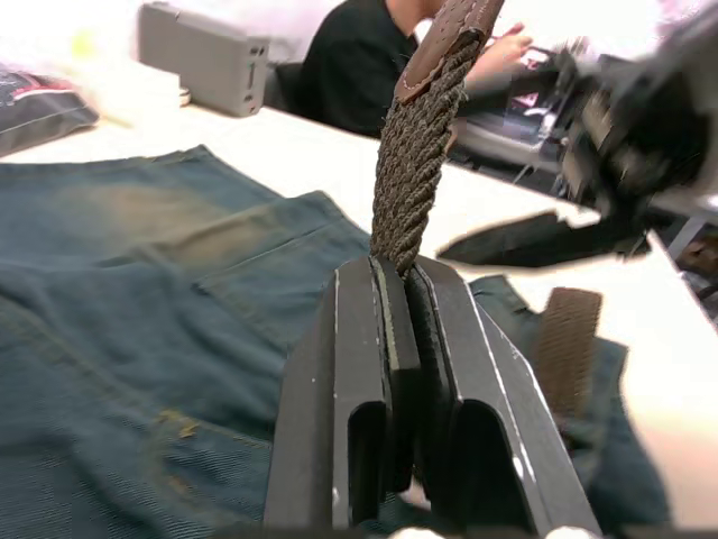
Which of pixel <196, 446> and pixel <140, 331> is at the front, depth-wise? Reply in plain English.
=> Going with pixel <196, 446>.
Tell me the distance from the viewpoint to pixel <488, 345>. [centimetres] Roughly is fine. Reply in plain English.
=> Looks like 6cm.
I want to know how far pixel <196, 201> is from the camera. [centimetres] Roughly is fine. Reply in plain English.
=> 41cm or so.
